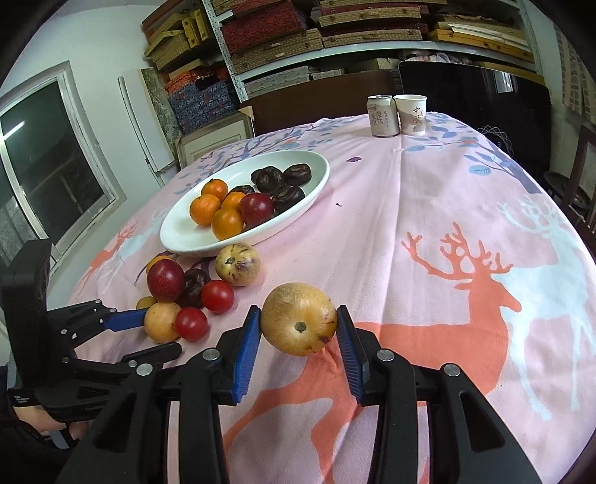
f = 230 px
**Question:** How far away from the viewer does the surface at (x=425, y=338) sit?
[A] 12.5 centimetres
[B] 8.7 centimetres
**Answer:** [A]

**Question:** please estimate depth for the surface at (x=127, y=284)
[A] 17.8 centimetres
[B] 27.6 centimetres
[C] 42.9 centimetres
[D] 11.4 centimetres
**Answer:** [B]

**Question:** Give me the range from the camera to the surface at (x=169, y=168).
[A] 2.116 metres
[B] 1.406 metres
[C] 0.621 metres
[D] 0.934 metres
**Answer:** [B]

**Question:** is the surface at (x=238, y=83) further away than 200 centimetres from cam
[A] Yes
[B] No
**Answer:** [B]

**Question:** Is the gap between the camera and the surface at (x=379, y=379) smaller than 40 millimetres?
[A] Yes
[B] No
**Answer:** [B]

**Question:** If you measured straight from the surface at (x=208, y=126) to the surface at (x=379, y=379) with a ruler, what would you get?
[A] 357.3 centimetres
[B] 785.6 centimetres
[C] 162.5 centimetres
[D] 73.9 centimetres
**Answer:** [C]

